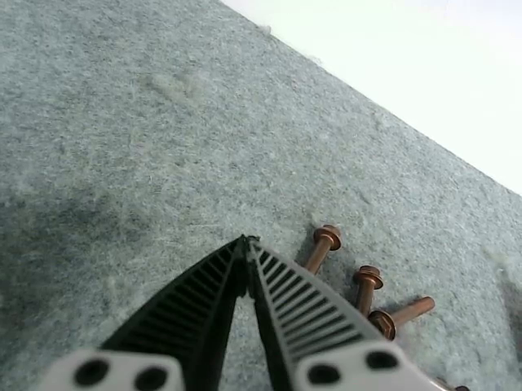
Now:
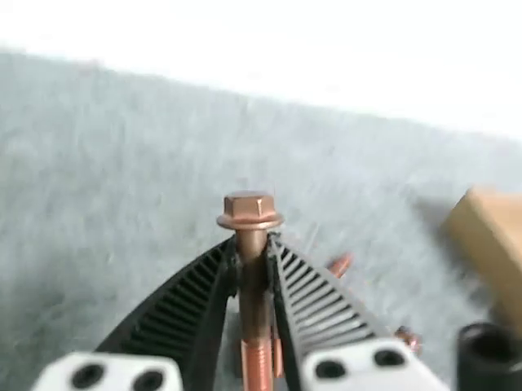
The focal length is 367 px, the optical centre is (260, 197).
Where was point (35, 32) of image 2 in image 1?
out of view
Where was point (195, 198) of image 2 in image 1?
[318, 186]
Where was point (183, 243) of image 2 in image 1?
[300, 222]
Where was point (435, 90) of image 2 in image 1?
out of view
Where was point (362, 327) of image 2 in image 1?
on the gripper
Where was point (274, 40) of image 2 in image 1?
[431, 73]
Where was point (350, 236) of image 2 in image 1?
[437, 284]
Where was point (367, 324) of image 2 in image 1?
on the gripper
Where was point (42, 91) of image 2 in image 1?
[221, 34]
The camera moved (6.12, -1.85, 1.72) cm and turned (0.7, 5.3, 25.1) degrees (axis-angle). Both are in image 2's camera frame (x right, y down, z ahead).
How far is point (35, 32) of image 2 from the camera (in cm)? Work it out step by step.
Same point in image 1: out of view, so can't triangulate
Depth by eye ≈ 36.4 cm
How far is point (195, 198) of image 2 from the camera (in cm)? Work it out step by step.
Same point in image 1: (318, 186)
Lens distortion: small
With the camera's turn undone = (318, 186) rotated by (-0.7, -5.3, -25.1) degrees = (276, 174)
Parallax in x = 276 - 195 = 81 px
Pixels from centre = 276 - 260 = 16 px
Depth = (focal length * move right - pixels from centre * move ahead) / parallax = (367 * 6.12 - 16 * 1.72) / 81 = (2246.04 - 27.52) / 81 = 2218.52 / 81 = 27.4 cm
